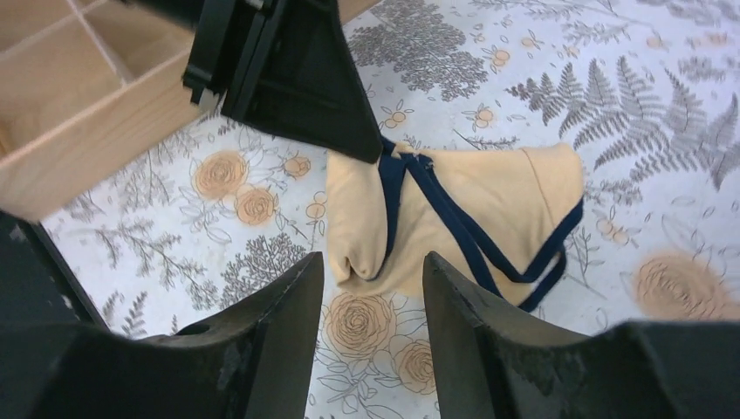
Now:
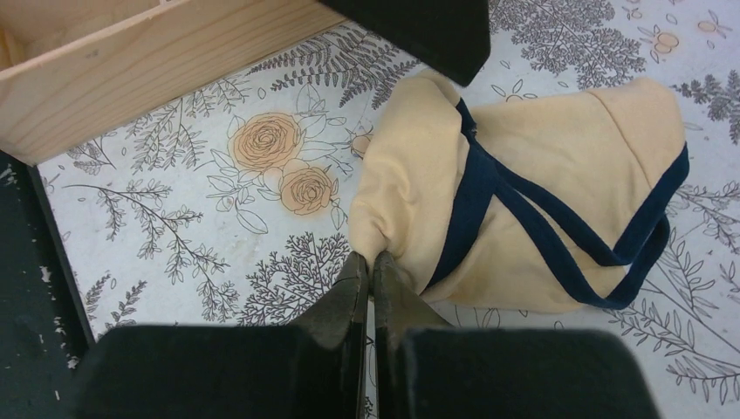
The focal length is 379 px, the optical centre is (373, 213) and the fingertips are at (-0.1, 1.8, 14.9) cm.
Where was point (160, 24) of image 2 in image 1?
[124, 101]
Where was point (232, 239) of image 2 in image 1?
[206, 250]
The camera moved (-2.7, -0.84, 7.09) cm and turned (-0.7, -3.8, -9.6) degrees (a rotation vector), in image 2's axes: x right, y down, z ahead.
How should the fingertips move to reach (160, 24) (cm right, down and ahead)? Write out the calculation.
Match in image 1: (124, 101)
Lens distortion: small
Without the rotation = (124, 101) rotated by (0.7, 3.8, 9.6) degrees = (179, 64)
Disparity in y = 64 − 24 = 40 px
Pixels from centre = 64 − 213 = -149 px
Depth = (focal length × move down − pixels from centre × move ahead) / disparity = (379 × (-0.84) − (-149) × 7.09) / 40 = (-318.36 − (-1056.41)) / 40 = 738.05 / 40 = 18.5 cm
Right of the camera ≈ -10.5 cm
Down from the camera ≈ -9.4 cm
Offset = (right, down, depth) − fingertips = (-10.5, -9.4, 18.5) − (-0.1, 1.8, 14.9) = (-10.4, -11.2, 3.6) cm
Would the fingertips close on that exact spot? no
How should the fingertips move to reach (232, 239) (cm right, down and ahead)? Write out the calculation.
Match in image 1: (206, 250)
Lens distortion: small
Without the rotation = (206, 250) rotated by (0.7, 3.8, 9.6) degrees = (232, 219)
Disparity in y = 219 − 239 = -20 px
Pixels from centre = 219 − 213 = 6 px
Depth = (focal length × move down − pixels from centre × move ahead) / disparity = (379 × (-0.84) − 6 × 7.09) / (-20) = (-318.36 − 42.54) / (-20) = -360.9 / (-20) = 18.0 cm
Right of the camera = (x − centre x) × depth / focal length = (232 − 373) × 18.0 / 379 = -6.7 cm
Down from the camera = (y − centre y) × depth / focal length = (239 − 213) × 18.0 / 379 = 1.2 cm
Offset = (right, down, depth) − fingertips = (-6.7, 1.2, 18.0) − (-0.1, 1.8, 14.9) = (-6.6, -0.6, 3.1) cm
Would the fingertips close on that exact spot? no
